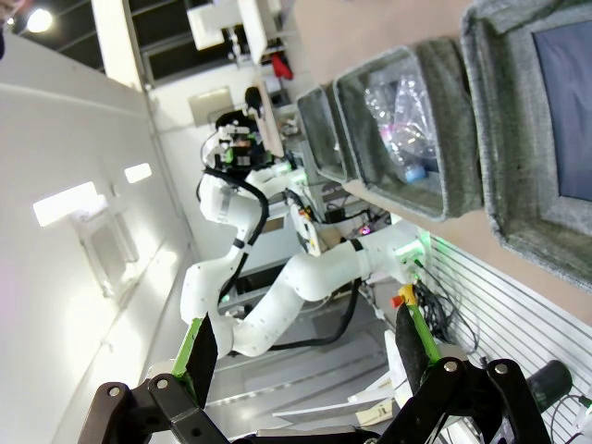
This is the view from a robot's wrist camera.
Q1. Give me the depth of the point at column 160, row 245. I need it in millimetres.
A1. 4363 millimetres.

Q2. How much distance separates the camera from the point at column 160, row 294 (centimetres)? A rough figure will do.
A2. 371 centimetres.

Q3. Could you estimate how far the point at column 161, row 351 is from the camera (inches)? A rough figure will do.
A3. 124 inches.

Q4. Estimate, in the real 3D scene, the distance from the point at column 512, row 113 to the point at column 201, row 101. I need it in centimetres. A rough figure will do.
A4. 601 centimetres.

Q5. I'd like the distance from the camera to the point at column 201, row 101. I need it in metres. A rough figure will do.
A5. 5.55 metres.

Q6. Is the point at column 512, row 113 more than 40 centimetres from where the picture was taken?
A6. No.

